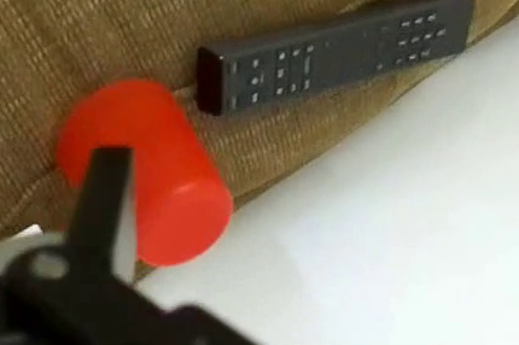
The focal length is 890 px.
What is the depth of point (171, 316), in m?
0.096
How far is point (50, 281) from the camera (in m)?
0.111
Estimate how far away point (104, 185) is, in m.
0.139
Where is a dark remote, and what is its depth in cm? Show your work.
Location: (339, 52)
Endpoints: (182, 88), (471, 23)
Span in the image = √((471 − 182)² + (88 − 23)²) = 296 px
Real span ≈ 18.5 cm
Distance from the camera = focal length × real span / span in the image = 890 × 18.5 / 296 = 55.6 cm
